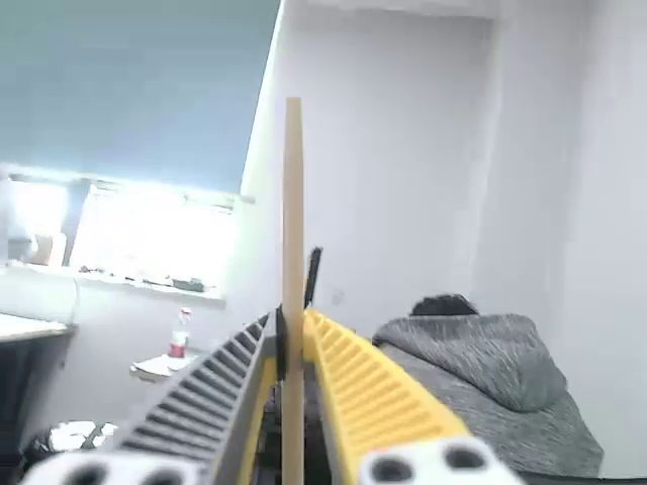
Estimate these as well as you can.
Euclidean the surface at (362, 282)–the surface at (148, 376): 1.00 meters
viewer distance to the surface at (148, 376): 1.62 meters
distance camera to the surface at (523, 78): 1.97 meters
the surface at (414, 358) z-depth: 0.83 meters
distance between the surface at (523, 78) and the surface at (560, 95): 0.17 meters
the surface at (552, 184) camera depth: 1.82 meters
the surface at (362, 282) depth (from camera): 2.13 meters
